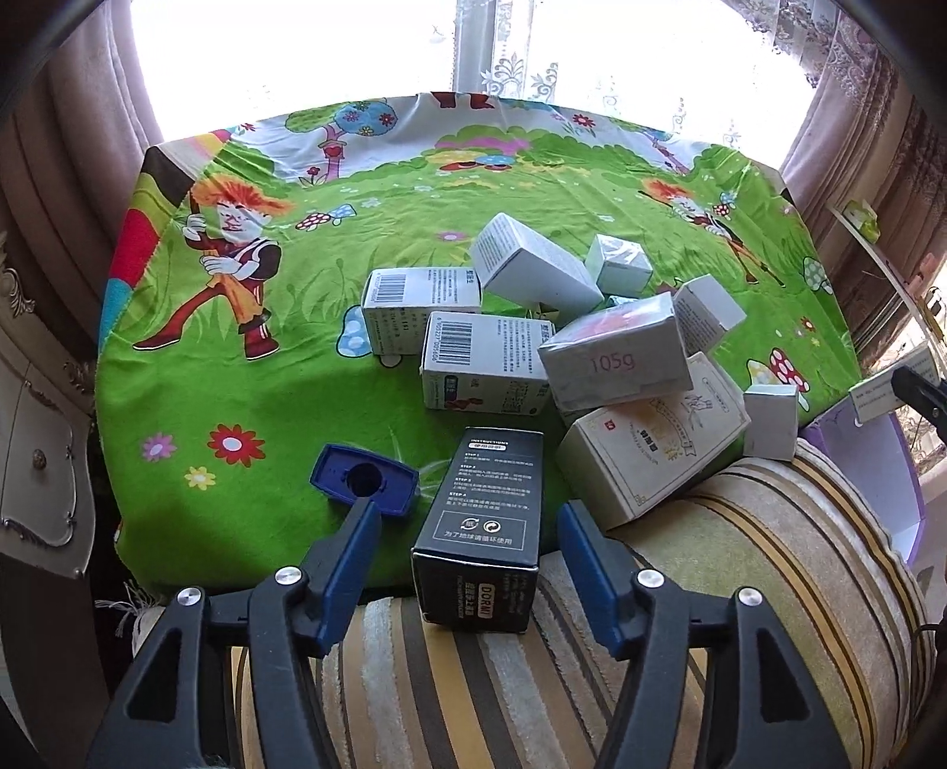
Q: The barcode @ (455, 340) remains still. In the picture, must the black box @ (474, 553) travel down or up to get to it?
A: up
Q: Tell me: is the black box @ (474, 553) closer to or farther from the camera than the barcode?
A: closer
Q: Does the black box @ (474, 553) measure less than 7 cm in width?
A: yes
